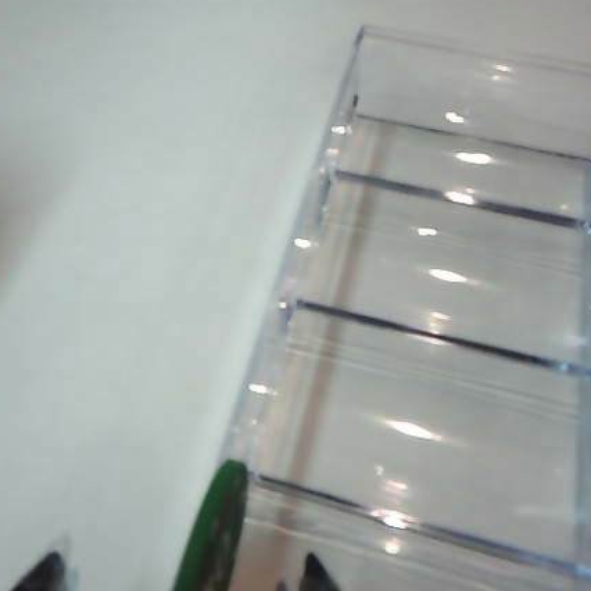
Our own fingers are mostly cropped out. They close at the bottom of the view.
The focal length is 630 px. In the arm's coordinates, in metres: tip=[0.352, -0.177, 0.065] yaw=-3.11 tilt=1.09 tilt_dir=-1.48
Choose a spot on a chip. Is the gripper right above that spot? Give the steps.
Chip: at (207, 552)
Spot straight below the gripper: (180, 578)
Error right in the picture ≈ 0.005 m
Error up in the picture ≈ 0.002 m
Picture right, in the arm's axes = (cos(yaw), sin(yaw)) = (cos(-3.11), sin(-3.11)) = (-1.000, -0.032)
Picture up, in the arm's axes = (-sin(yaw), cos(yaw)) = (0.032, -1.000)
Move = error right * picture right + error up * picture up = 0.005 * (-1.000, -0.032) + 0.002 * (0.032, -1.000) = (-0.005, -0.002) m
Goal = tip + move = (0.352, -0.177) + (-0.005, -0.002) = (0.347, -0.179) m
Length of the move = sqrt((-0.005)^2 + (-0.002)^2) = 0.005 m
Lined up (within 0.02 m)? 0.005 < 0.02, so yes
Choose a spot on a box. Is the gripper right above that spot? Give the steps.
Box: at (452, 380)
Spot straight below the gripper: (180, 578)
Error right in the picture ≈ 0.054 m
Error up in the picture ≈ 0.049 m
Picture right, in the arm's axes = (cos(yaw), sin(yaw)) = (cos(-3.11), sin(-3.11)) = (-1.000, -0.032)
Picture up, in the arm's axes = (-sin(yaw), cos(yaw)) = (0.032, -1.000)
Move = error right * picture right + error up * picture up = 0.054 * (-1.000, -0.032) + 0.049 * (0.032, -1.000) = (-0.052, -0.051) m
Goal = tip + move = (0.352, -0.177) + (-0.052, -0.051) = (0.300, -0.228) m
Length of the move = sqrt((-0.052)^2 + (-0.051)^2) = 0.073 m
Lined up (within 0.02 m)? 0.073 >= 0.02, so no
